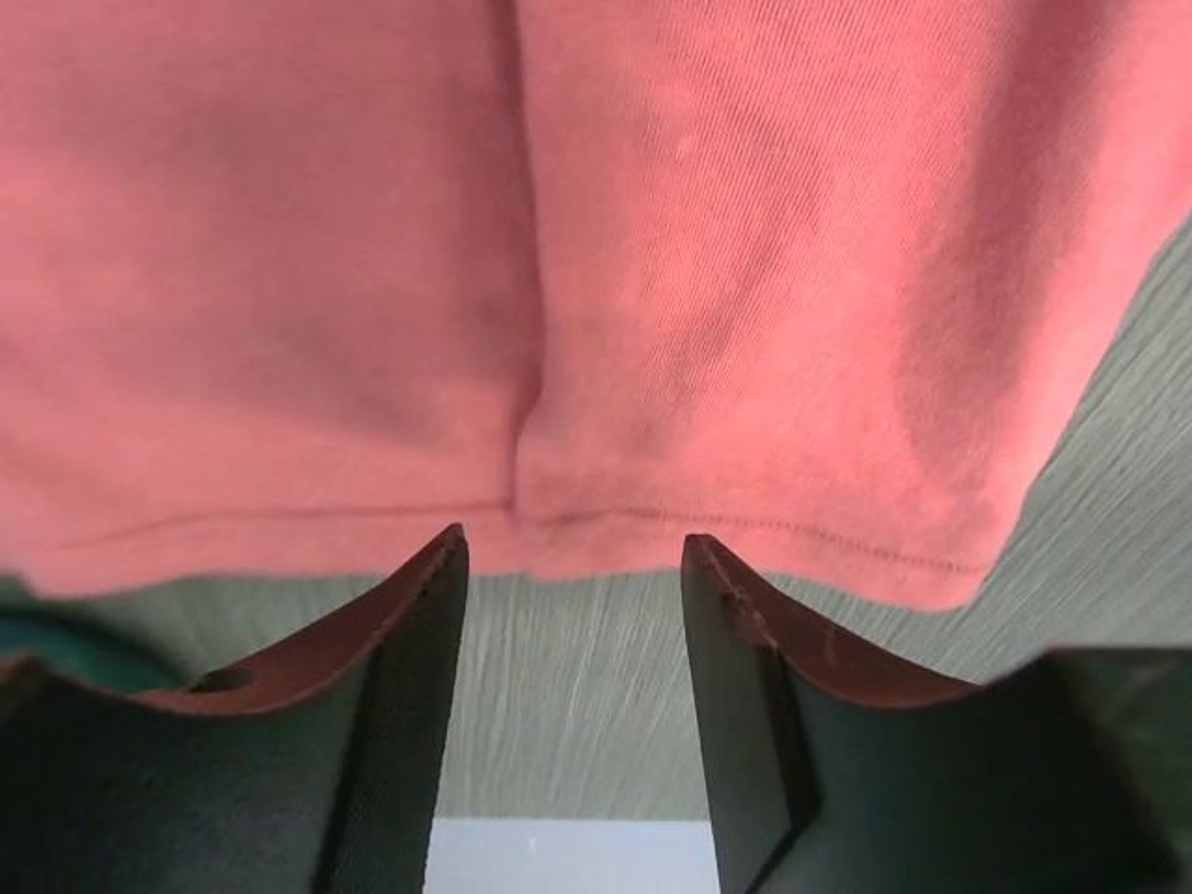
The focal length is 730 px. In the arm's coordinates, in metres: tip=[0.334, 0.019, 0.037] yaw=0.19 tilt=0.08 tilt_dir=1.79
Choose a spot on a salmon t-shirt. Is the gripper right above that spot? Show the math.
Salmon t-shirt: pixel (589, 284)
Spot straight below the gripper: (582, 483)
Offset right in the picture ≈ 0.002 m
Offset up in the picture ≈ 0.052 m
Picture right, in the arm's axes = (cos(yaw), sin(yaw)) = (cos(0.19), sin(0.19)) = (0.982, 0.189)
Picture up, in the arm's axes = (-sin(yaw), cos(yaw)) = (-0.189, 0.982)
Move = offset right * picture right + offset up * picture up = 0.002 * (0.982, 0.189) + 0.052 * (-0.189, 0.982) = (-0.008, 0.051) m
New position = tip + move = (0.334, 0.019) + (-0.008, 0.051) = (0.326, 0.070) m
Distance to move = sqrt((-0.008)^2 + 0.051^2) = 0.052 m
Lined up (within 0.02 m)? 0.052 >= 0.02, so no
